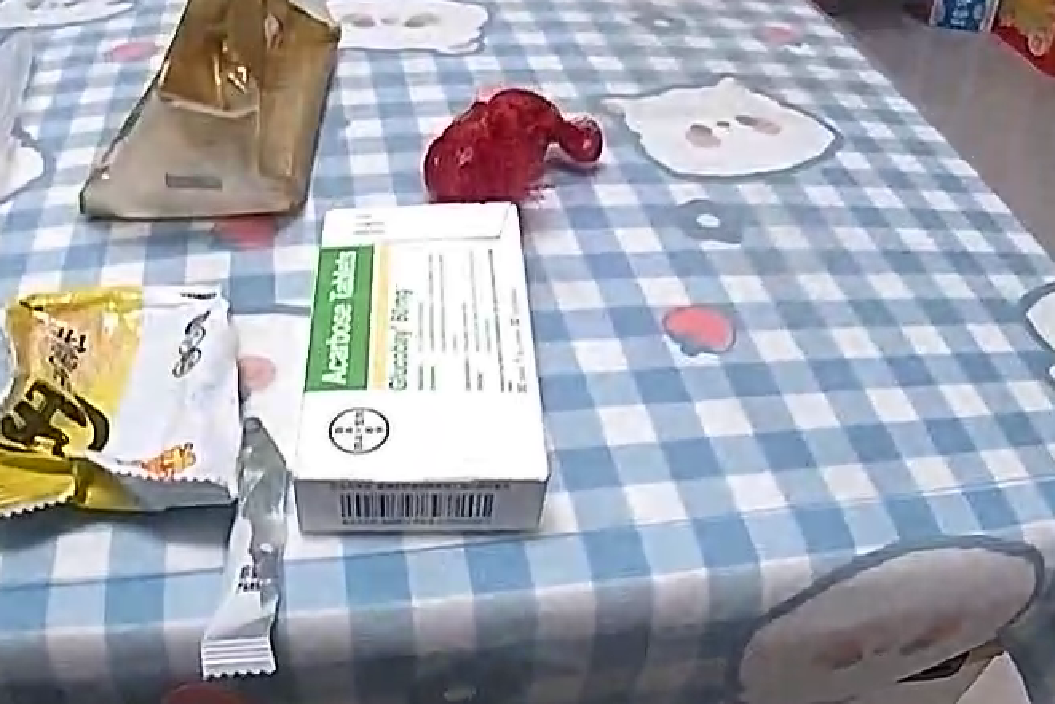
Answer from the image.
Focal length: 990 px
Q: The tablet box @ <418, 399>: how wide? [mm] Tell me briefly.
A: 60 millimeters, roughly.
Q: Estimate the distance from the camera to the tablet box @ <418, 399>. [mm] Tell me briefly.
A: Looks like 248 millimeters.
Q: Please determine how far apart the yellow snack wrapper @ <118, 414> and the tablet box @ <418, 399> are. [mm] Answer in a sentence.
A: I'd say 85 millimeters.
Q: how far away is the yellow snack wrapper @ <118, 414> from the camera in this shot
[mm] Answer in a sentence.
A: It's roughly 265 millimeters from the lens.
